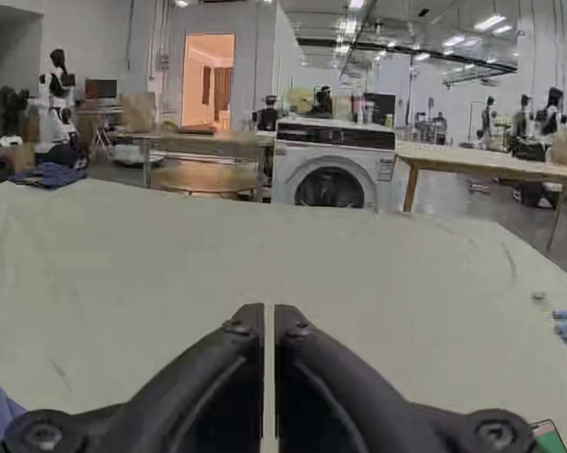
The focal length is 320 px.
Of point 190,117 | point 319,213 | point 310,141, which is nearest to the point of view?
point 319,213

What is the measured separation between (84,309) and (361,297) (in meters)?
0.499

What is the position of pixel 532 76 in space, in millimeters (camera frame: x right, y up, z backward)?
(4877, 2604, -4413)

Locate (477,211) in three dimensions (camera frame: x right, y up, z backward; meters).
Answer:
(2.232, 0.092, -3.238)

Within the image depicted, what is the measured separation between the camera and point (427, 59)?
6871mm

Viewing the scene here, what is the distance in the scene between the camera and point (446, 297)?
597 millimetres

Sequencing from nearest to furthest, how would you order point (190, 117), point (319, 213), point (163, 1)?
point (319, 213)
point (163, 1)
point (190, 117)

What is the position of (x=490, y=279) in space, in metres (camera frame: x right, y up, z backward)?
(0.487, -0.145, -0.655)

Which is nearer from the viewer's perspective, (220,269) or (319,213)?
(220,269)

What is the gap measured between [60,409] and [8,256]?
1.481ft

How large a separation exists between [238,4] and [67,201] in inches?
243.03

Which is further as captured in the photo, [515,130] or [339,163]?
[515,130]

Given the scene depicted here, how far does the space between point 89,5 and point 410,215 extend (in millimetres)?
6153

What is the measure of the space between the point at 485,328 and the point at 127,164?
424.7cm

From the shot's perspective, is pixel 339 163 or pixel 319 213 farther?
pixel 339 163

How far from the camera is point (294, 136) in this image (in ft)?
4.711

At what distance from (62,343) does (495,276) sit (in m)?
0.875

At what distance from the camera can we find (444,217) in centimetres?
106.1

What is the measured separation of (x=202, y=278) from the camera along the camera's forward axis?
620 millimetres

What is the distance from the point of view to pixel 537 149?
1686 millimetres

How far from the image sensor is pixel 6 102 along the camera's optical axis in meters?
3.123

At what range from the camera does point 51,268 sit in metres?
0.541

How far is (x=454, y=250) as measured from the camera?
0.801 m
